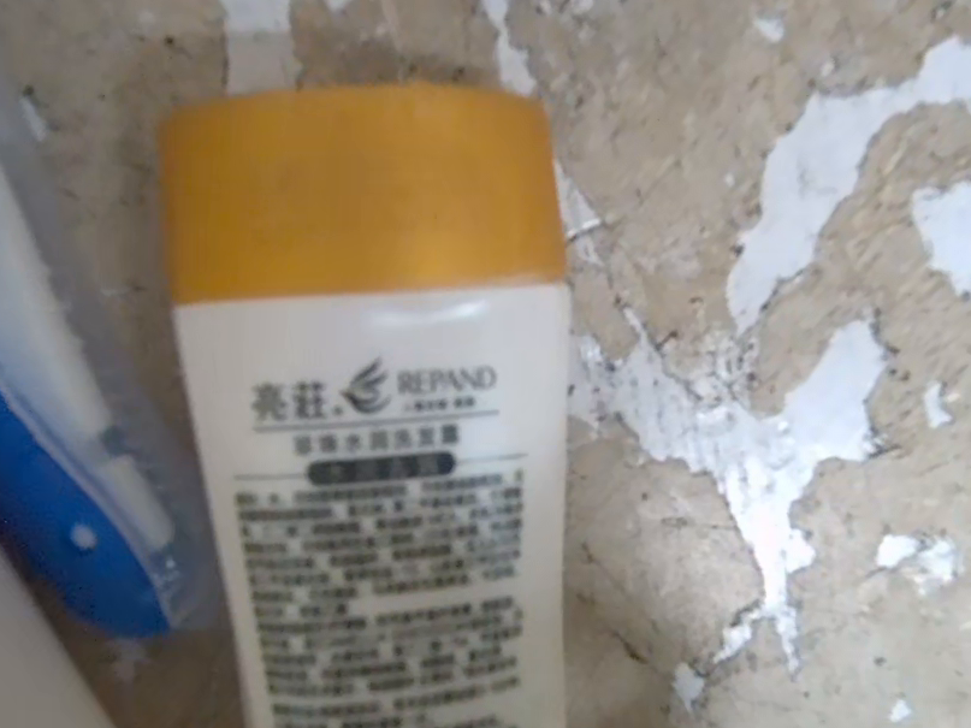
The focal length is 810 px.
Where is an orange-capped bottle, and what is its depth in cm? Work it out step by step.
Pixel: (390, 546)
Opposite edges: (237, 649), (563, 617)
Span in the image = √((563 − 237)² + (649 − 617)²) = 328 px
Physical span ≈ 3.5 cm
Distance = focal length × physical span ÷ span in the image = 810 × 3.5 ÷ 328 = 8.6 cm
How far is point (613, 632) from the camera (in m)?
0.12
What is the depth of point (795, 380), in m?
0.12
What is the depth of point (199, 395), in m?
0.08
